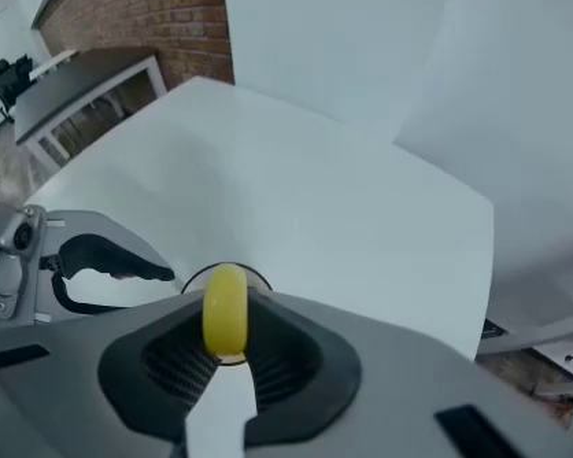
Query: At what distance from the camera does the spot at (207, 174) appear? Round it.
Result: 12in
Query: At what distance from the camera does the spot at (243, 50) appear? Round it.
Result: 14in
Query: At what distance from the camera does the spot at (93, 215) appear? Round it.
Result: 5in
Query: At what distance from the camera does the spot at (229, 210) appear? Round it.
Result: 11in
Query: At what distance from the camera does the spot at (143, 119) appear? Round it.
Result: 14in
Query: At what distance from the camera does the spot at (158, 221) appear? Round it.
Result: 11in
